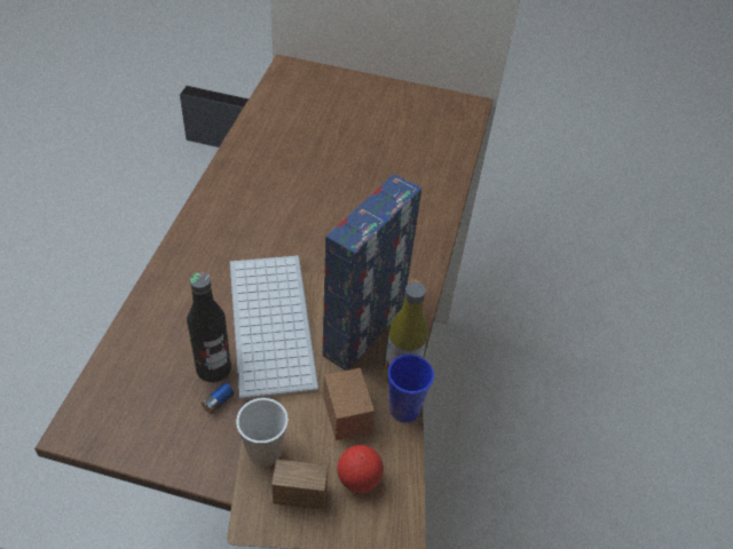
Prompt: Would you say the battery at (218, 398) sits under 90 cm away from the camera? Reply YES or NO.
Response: NO

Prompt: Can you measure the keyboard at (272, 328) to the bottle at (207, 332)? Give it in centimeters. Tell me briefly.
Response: Roughly 18 cm in a straight line.

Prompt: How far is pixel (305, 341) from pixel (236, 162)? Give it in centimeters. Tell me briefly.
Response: 51 cm

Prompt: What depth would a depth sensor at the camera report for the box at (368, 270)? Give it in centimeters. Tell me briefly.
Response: Roughly 120 cm from the viewpoint.

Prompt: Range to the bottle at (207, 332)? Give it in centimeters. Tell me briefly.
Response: The camera is 122 cm from the bottle at (207, 332).

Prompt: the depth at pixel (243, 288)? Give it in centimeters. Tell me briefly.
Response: It's about 144 cm away.

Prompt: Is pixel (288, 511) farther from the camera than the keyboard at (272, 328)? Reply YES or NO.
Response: NO

